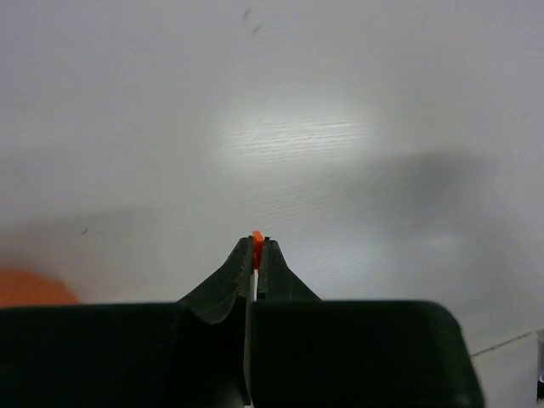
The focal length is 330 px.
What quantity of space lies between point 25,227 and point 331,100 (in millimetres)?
327

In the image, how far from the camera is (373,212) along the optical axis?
16.18 inches

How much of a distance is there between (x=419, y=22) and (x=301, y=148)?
0.710ft

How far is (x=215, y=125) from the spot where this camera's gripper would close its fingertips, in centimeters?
21.9

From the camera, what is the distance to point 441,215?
0.45 metres

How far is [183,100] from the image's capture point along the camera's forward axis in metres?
0.32

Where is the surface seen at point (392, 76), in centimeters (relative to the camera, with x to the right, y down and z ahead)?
(14.0, -15.3, 39.6)

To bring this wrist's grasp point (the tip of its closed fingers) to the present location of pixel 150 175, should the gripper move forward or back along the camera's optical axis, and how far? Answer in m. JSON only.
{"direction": "forward", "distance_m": 0.174}

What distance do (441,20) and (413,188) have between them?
21.0 centimetres

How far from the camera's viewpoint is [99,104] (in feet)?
0.99

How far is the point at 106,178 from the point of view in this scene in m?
0.31

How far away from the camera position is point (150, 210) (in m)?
0.33

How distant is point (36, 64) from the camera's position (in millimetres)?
282

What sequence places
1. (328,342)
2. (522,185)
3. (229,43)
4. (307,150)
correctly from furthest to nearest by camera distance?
1. (522,185)
2. (307,150)
3. (229,43)
4. (328,342)

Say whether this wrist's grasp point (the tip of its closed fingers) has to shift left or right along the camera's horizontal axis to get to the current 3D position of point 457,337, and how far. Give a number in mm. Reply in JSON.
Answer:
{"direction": "right", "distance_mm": 25}

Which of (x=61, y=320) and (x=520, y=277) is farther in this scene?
(x=520, y=277)

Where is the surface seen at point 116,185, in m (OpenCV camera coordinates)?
(-0.151, -0.018, 0.314)

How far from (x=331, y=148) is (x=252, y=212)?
11.8cm

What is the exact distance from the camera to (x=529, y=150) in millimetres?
486

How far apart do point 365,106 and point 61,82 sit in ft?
1.01

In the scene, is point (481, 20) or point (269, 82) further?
point (481, 20)

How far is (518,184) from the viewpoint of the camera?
19.17 inches

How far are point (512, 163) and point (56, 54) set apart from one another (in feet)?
1.87

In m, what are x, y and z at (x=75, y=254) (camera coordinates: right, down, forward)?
(-0.188, 0.047, 0.310)

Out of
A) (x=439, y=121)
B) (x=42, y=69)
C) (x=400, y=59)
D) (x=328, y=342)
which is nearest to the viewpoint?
(x=328, y=342)

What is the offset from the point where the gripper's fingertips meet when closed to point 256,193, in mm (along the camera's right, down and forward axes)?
(-14, -30, 210)

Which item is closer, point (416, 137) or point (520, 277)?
point (416, 137)
